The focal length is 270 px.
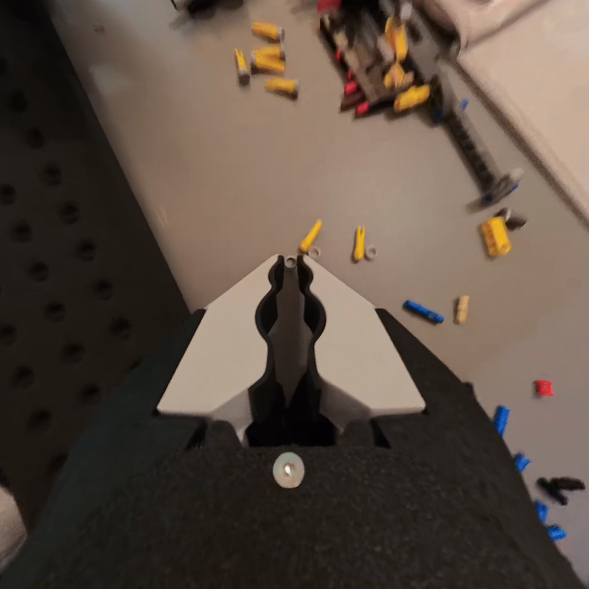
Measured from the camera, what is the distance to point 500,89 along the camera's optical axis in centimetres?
17.9

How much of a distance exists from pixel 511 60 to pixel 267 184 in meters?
0.20

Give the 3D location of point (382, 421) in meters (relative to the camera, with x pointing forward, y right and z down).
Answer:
(0.063, 0.020, 0.029)

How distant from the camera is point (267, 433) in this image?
14.9cm

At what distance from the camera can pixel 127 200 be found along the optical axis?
0.467 ft

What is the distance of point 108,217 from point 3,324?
6.8 centimetres

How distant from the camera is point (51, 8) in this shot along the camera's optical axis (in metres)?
0.16

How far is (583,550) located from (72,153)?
1.171 ft

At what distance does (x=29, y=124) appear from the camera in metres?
0.13

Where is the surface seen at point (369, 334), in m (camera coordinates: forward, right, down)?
(0.085, 0.024, 0.012)

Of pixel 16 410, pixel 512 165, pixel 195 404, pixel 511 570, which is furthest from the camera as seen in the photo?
pixel 512 165

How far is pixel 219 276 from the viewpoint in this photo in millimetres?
157

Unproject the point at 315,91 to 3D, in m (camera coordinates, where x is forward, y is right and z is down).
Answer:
(0.173, 0.014, -0.135)

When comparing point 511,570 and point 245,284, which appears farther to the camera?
point 245,284

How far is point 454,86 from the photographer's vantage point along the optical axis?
0.596 ft

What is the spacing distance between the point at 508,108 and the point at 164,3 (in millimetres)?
241

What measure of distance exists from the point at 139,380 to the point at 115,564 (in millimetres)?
38

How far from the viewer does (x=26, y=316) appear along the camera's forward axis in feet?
0.41

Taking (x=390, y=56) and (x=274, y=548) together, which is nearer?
(x=274, y=548)

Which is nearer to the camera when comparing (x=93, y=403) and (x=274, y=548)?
(x=274, y=548)

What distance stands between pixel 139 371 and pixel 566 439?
23.5 centimetres

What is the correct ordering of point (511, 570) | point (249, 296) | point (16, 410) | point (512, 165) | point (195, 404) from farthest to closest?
1. point (512, 165)
2. point (16, 410)
3. point (249, 296)
4. point (195, 404)
5. point (511, 570)

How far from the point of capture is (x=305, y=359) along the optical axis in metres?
0.16
